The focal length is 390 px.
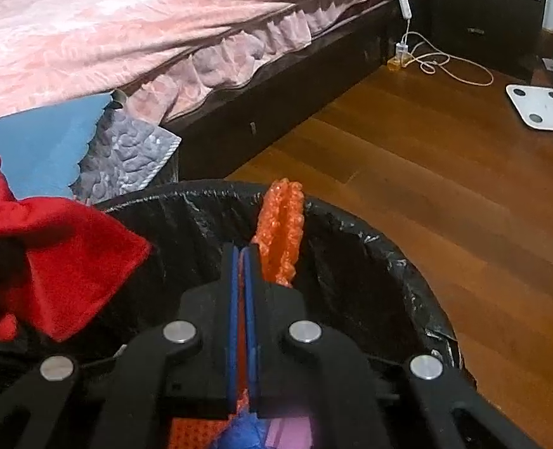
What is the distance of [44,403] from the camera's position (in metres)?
0.06

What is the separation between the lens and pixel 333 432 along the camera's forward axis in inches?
2.32

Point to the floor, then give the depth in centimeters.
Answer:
(460, 203), 95.0 centimeters

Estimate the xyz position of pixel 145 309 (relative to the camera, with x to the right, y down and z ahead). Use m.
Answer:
(-0.121, 0.084, 0.348)

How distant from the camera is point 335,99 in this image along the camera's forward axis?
4.292 feet

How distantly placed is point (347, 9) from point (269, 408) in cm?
131.8

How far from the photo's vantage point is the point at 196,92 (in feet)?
2.92

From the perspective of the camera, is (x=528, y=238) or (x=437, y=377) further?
(x=528, y=238)

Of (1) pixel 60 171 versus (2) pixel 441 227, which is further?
(2) pixel 441 227

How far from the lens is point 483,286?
2.565 feet

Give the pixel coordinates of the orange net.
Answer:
[280, 222]

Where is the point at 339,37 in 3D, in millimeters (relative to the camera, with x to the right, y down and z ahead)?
(216, -594, 1144)

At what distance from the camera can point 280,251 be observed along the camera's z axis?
14.3cm

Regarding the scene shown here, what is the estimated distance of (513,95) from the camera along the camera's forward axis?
1229mm

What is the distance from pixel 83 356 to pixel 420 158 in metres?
1.02

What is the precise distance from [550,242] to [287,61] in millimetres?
888

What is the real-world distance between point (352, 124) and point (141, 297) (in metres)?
1.02

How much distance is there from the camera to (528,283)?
764 mm

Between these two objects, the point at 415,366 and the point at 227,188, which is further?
the point at 227,188
